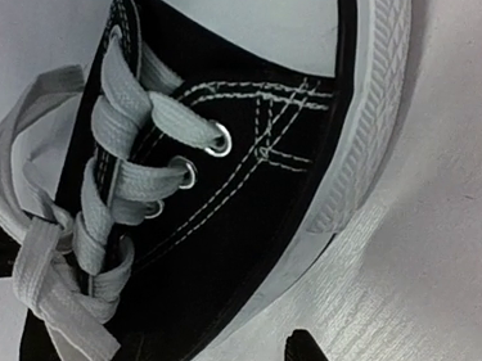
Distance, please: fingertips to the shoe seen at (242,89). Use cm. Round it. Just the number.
6
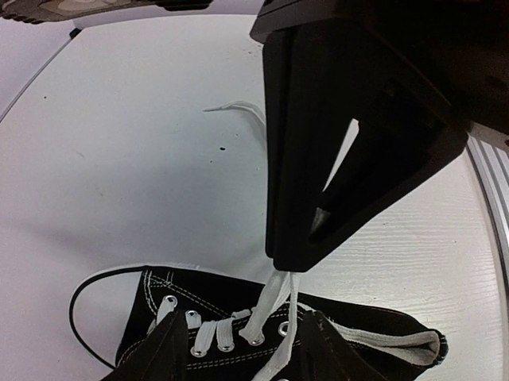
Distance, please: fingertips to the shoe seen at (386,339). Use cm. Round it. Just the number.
10
